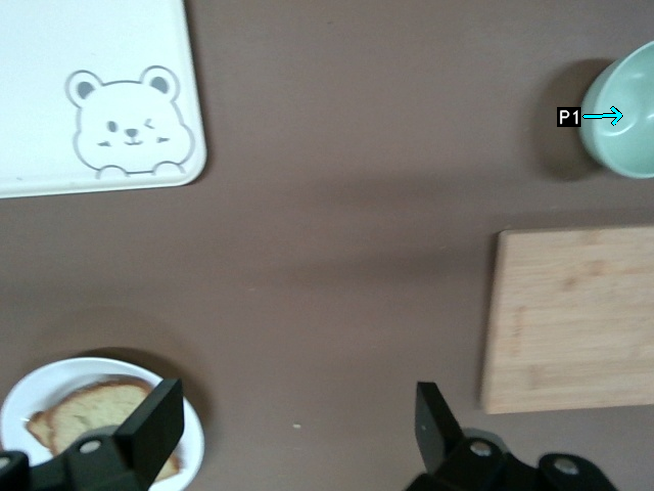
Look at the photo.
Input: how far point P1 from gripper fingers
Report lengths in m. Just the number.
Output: 0.427
